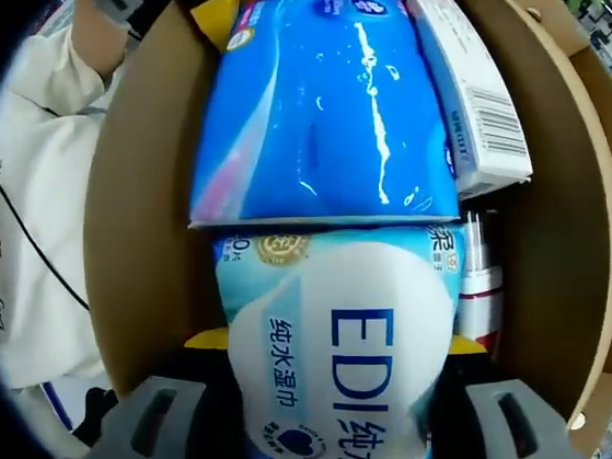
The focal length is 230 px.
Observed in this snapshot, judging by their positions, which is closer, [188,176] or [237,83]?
[237,83]

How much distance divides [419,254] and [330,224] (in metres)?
0.030

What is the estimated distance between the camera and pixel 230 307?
8.1 cm

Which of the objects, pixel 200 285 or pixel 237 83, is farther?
pixel 200 285

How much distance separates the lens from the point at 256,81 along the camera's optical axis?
7.1 centimetres

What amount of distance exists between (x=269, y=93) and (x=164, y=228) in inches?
2.56

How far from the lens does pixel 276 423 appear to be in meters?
0.064

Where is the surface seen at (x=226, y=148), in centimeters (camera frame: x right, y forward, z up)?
(-2.7, 7.1, 2.7)

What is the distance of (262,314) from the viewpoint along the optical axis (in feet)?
0.234

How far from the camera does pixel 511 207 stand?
0.223ft

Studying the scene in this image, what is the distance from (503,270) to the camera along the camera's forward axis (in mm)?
77

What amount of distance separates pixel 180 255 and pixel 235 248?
0.099 ft

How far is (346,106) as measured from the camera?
67 mm

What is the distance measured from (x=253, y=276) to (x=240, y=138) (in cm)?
4.6

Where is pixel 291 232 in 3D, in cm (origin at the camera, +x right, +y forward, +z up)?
(-0.5, 7.9, -0.1)

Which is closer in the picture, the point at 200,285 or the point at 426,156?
the point at 426,156

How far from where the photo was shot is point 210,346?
0.258 feet

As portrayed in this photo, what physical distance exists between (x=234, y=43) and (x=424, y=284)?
0.406ft

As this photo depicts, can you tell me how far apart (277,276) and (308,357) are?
2.8 centimetres

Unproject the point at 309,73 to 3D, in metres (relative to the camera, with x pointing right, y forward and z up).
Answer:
(0.000, 0.069, 0.055)

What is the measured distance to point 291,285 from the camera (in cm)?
6.9
